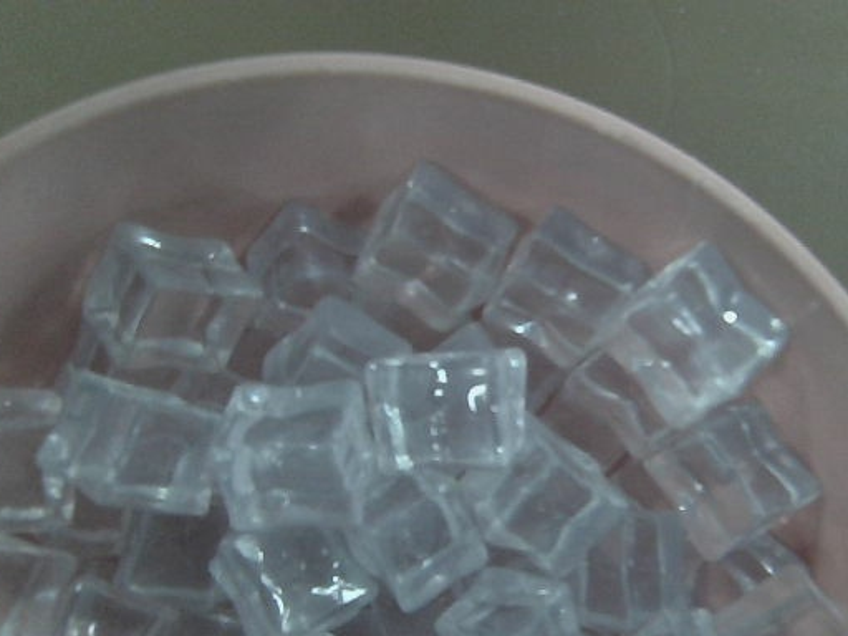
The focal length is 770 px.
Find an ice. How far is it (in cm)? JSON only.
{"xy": [293, 462], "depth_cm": 16.4}
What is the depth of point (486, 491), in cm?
17.3
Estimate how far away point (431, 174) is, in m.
0.180
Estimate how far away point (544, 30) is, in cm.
24.0
